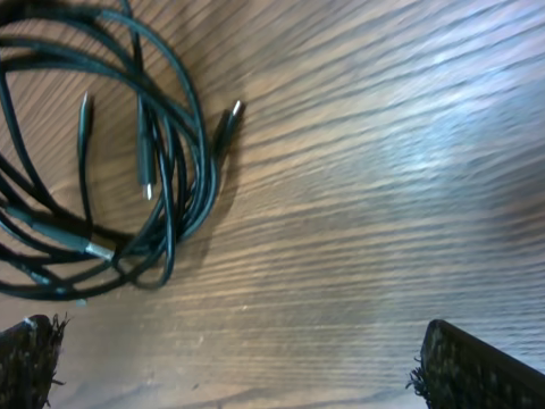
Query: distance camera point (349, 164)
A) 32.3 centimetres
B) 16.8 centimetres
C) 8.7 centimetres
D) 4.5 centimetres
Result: B
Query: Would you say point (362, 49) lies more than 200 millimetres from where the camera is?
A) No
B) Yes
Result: A
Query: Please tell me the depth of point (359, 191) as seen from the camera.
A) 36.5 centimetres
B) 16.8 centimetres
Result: B
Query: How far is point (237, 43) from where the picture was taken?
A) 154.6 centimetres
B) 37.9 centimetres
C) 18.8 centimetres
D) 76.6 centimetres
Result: C
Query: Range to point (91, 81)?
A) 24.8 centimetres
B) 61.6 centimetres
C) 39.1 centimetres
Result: A
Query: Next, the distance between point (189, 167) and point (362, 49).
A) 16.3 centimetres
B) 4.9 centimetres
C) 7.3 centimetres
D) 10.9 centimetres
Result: D
